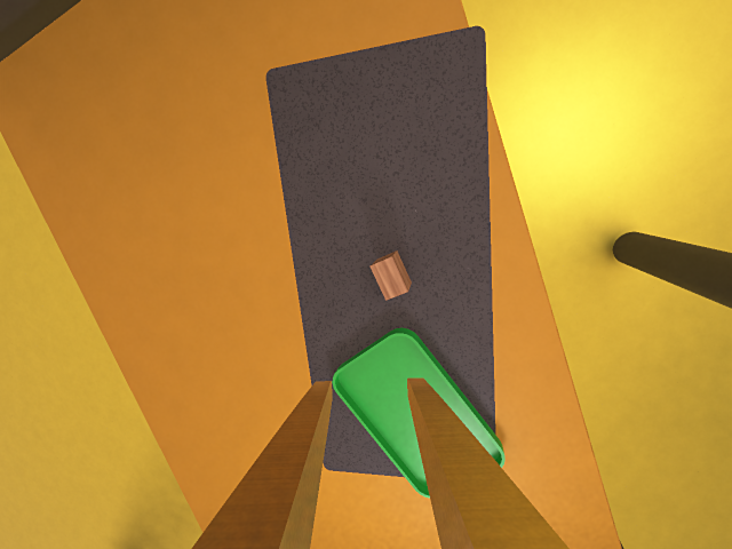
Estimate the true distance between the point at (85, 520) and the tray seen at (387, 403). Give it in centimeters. 222.4 centimeters
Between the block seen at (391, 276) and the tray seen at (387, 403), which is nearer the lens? the block
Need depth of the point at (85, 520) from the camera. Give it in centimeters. 177.3 centimeters
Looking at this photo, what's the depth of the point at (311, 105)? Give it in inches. 16.5 inches
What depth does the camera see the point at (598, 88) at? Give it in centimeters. 88.3 centimeters
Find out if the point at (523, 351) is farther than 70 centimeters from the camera no
